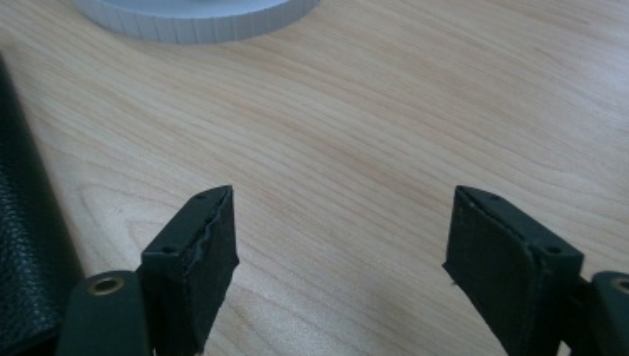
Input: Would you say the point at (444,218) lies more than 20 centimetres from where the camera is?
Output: no
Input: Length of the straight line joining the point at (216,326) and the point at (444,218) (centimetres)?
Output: 10 centimetres or so.
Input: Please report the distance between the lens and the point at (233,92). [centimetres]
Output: Roughly 18 centimetres.
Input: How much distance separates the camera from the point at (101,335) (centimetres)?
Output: About 5 centimetres from the camera.
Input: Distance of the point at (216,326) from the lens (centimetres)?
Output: The depth is 12 centimetres.
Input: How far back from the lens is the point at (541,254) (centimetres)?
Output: It's about 7 centimetres away.
